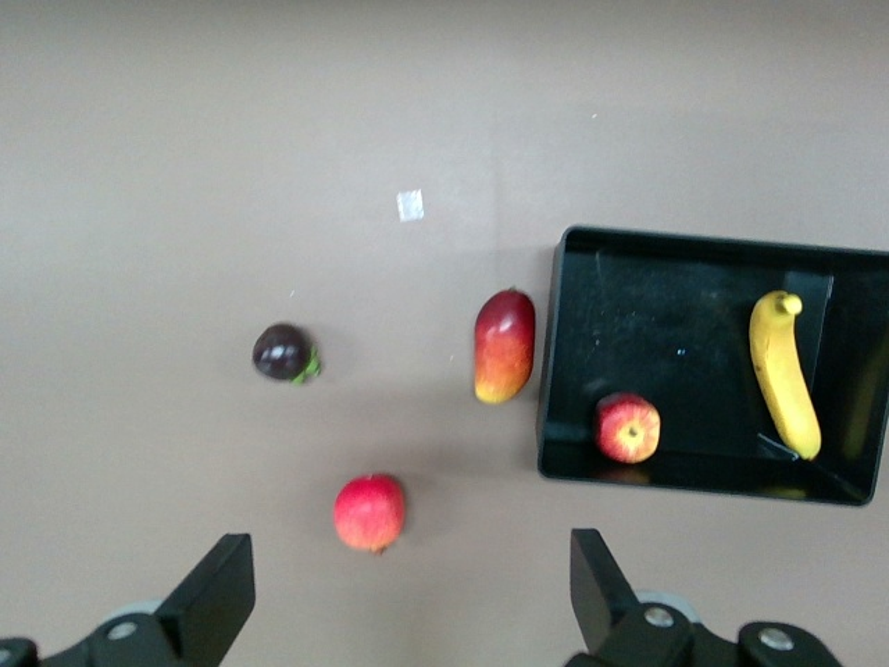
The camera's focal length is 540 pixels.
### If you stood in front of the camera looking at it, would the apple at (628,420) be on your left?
yes

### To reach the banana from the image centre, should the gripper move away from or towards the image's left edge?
away from

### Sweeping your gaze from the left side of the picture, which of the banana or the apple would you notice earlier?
the apple

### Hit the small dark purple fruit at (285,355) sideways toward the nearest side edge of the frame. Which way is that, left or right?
left

